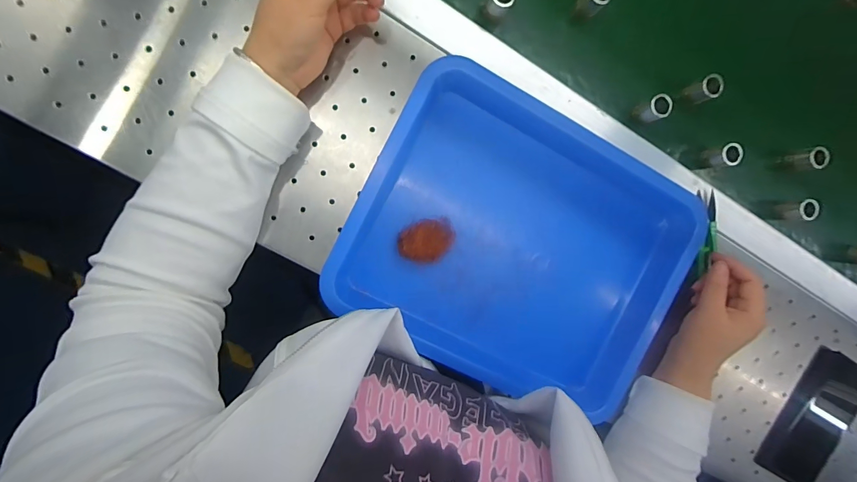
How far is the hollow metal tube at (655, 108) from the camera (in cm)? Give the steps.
Edges: (634, 117), (671, 97)
Actual span ≈ 4.3 cm
Apparent span = √((671 - 634)² + (117 - 97)²) = 42 px
Focal length ≈ 380 px
Depth = focal length × actual span / apparent span = 380 × 4.3 / 42 = 38.9 cm
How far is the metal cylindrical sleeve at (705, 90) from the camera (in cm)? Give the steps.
Edges: (683, 97), (723, 77)
Actual span ≈ 4.6 cm
Apparent span = √((723 - 683)² + (97 - 77)²) = 45 px
Depth = focal length × actual span / apparent span = 380 × 4.6 / 45 = 38.8 cm
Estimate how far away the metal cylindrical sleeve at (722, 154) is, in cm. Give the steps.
Edges: (705, 163), (744, 149)
Actual span ≈ 4.4 cm
Apparent span = √((744 - 705)² + (163 - 149)²) = 41 px
Depth = focal length × actual span / apparent span = 380 × 4.4 / 41 = 40.8 cm
